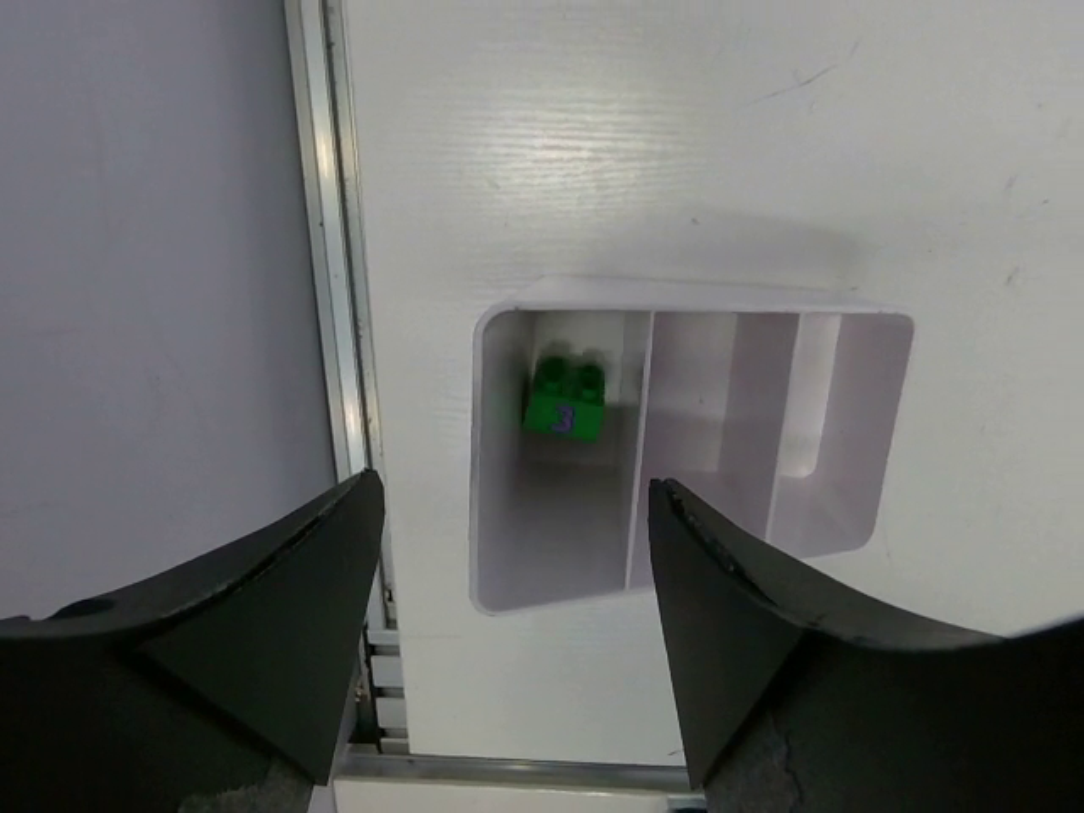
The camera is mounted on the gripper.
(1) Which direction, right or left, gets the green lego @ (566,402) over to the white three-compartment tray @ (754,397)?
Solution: right
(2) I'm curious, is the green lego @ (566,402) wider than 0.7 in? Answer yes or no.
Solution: yes
